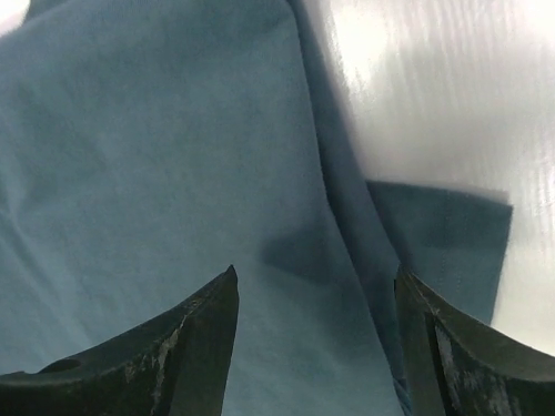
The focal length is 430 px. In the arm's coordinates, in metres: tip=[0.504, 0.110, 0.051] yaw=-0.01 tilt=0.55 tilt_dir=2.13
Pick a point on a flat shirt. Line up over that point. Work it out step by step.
Flat shirt: at (143, 155)
Spot straight below the gripper: (346, 246)
Gap right in the picture ~ -0.086 m
Gap up in the picture ~ 0.032 m
Picture right, in the arm's axes = (cos(yaw), sin(yaw)) = (cos(-0.01), sin(-0.01)) = (1.000, -0.010)
Picture up, in the arm's axes = (-sin(yaw), cos(yaw)) = (0.010, 1.000)
Move = gap right * picture right + gap up * picture up = -0.086 * (1.000, -0.010) + 0.032 * (0.010, 1.000) = (-0.086, 0.033) m
Target = tip + move = (0.504, 0.110) + (-0.086, 0.033) = (0.418, 0.143) m
Distance to move = sqrt((-0.086)**2 + 0.033**2) = 0.092 m
Lined up before the move (within 0.02 m)? 0.092 >= 0.02, so no
